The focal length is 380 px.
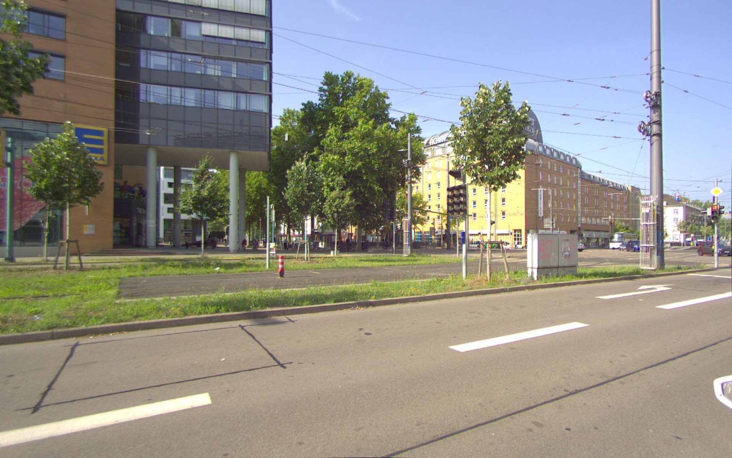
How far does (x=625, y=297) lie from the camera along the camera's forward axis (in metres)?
8.70

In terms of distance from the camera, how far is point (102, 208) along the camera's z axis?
31.6 metres

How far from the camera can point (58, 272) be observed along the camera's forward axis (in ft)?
49.1

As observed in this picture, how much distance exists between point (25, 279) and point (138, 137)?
2634 cm

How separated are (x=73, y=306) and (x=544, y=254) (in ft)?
42.3

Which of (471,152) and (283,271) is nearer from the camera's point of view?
(471,152)

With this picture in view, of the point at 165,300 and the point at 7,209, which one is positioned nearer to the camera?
the point at 165,300

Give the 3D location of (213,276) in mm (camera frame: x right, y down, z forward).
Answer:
(-6018, 1654, 14536)

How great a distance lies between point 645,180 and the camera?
1618 cm

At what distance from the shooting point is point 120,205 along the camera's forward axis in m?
36.6

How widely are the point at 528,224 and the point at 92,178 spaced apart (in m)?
77.1

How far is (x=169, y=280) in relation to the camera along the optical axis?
12647 millimetres

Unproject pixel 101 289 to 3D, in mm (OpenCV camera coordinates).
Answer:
(-7401, 1528, 10399)

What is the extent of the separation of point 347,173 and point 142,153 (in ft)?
71.9

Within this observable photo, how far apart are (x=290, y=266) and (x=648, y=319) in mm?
15042

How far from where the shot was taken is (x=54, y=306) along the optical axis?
756 cm

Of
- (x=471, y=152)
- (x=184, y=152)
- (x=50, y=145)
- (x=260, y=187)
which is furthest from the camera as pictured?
(x=260, y=187)

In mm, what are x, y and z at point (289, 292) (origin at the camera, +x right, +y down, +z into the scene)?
(-1925, 1430, 9123)

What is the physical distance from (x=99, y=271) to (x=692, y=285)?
20.8 meters

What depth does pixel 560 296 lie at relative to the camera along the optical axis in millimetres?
8650

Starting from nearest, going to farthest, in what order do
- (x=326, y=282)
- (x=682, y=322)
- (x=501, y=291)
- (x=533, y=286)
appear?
1. (x=682, y=322)
2. (x=501, y=291)
3. (x=533, y=286)
4. (x=326, y=282)

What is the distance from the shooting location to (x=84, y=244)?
30.9 metres
